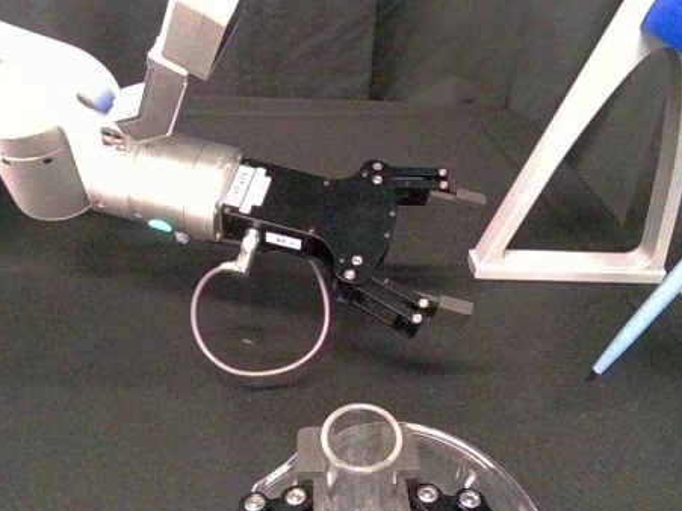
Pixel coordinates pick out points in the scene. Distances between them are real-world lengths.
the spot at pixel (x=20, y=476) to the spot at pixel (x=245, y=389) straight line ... 5.3 in
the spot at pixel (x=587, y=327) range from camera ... 18.2 in
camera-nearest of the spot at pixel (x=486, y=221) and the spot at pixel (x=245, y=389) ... The spot at pixel (x=245, y=389)
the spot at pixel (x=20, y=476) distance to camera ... 12.3 in
